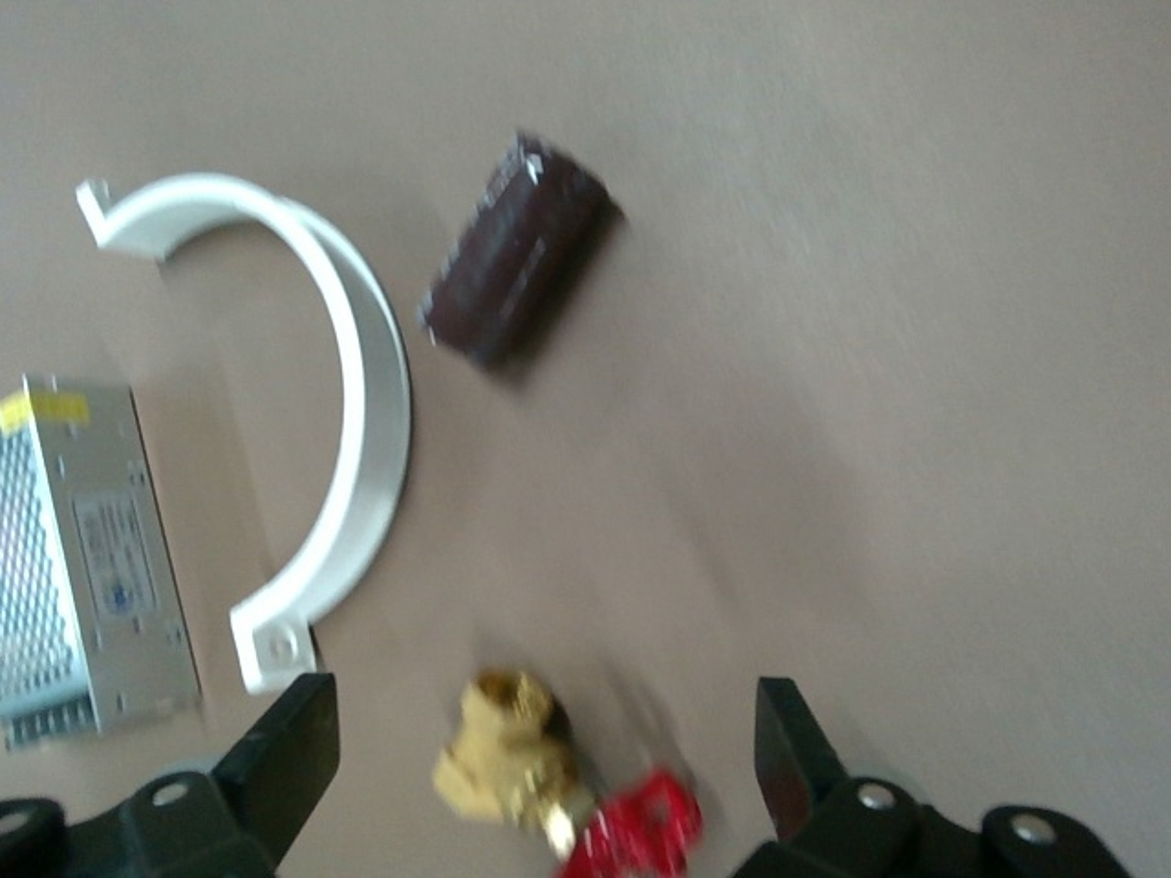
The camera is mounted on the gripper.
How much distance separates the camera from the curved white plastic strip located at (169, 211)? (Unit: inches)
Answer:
10.0 in
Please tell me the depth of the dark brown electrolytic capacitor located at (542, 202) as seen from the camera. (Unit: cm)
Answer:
19.0 cm
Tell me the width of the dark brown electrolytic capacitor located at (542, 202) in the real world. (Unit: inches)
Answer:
1.1 in
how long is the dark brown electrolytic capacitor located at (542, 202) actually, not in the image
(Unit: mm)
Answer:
60 mm
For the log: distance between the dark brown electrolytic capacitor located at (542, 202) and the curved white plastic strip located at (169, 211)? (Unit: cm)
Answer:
15.5 cm
